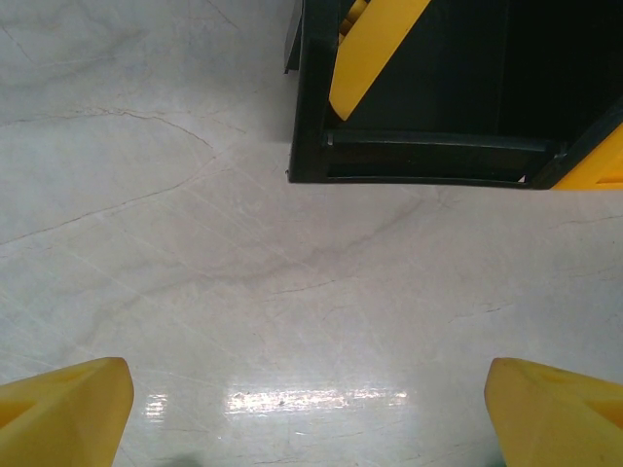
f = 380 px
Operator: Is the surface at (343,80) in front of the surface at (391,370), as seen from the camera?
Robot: Yep
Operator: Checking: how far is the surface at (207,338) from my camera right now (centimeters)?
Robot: Approximately 19.4 cm
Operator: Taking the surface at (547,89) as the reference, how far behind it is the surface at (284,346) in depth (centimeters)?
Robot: Approximately 3.8 cm
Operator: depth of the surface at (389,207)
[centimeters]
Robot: Approximately 19.7 cm
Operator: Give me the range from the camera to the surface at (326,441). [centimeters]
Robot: Approximately 21.2 cm
